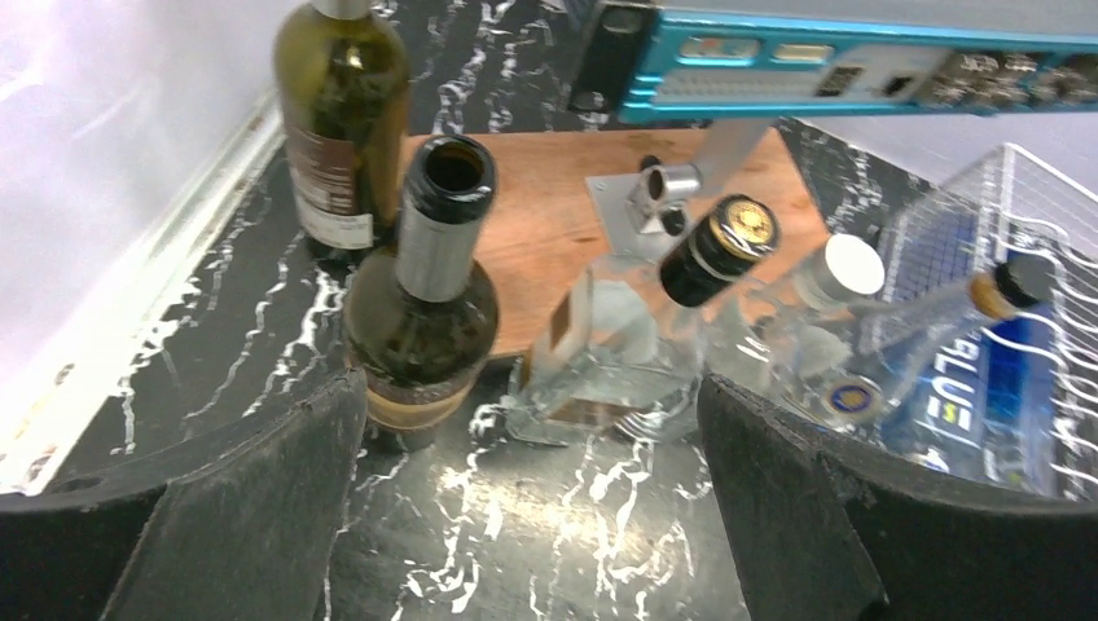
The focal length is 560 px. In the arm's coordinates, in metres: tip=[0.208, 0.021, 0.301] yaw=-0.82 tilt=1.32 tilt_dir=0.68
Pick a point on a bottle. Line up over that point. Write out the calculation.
Bottle: at (341, 58)
Spot straight below the gripper: (419, 503)
Error right in the image ≈ -0.079 m
Error up in the image ≈ 0.193 m
Image right, in the arm's axes = (cos(yaw), sin(yaw)) = (cos(-0.82), sin(-0.82)) = (0.682, -0.731)
Image up, in the arm's axes = (-sin(yaw), cos(yaw)) = (0.731, 0.682)
Move = error right * image right + error up * image up = -0.079 * (0.682, -0.731) + 0.193 * (0.731, 0.682) = (0.087, 0.189) m
Goal = tip + move = (0.208, 0.021) + (0.087, 0.189) = (0.295, 0.210) m
Distance to move = sqrt(0.087^2 + 0.189^2) = 0.208 m
Already lined up (within 0.02 m)? 0.208 >= 0.02, so no
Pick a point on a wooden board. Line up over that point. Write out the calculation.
Wooden board: at (543, 238)
Spot straight below the gripper: (419, 503)
Error right in the image ≈ 0.087 m
Error up in the image ≈ 0.231 m
Image right, in the arm's axes = (cos(yaw), sin(yaw)) = (cos(-0.82), sin(-0.82)) = (0.682, -0.731)
Image up, in the arm's axes = (-sin(yaw), cos(yaw)) = (0.731, 0.682)
Move = error right * image right + error up * image up = 0.087 * (0.682, -0.731) + 0.231 * (0.731, 0.682) = (0.228, 0.094) m
Goal = tip + move = (0.208, 0.021) + (0.228, 0.094) = (0.436, 0.115) m
Distance to move = sqrt(0.228^2 + 0.094^2) = 0.247 m
Already lined up (within 0.02 m)? 0.247 >= 0.02, so no
